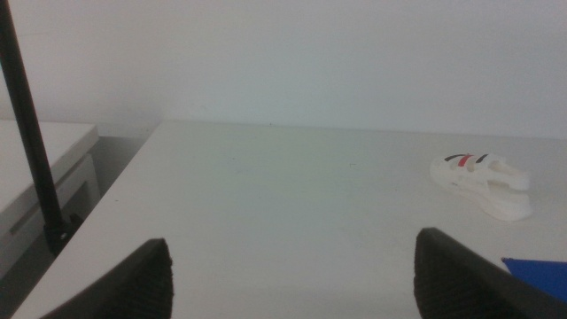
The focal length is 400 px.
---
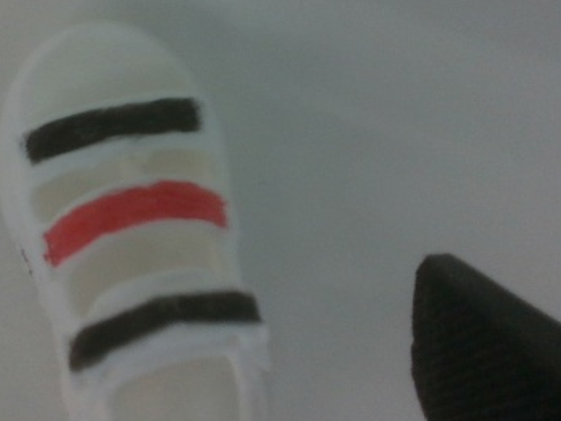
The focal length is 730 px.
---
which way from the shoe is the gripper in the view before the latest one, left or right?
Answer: left
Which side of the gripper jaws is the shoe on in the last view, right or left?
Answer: left
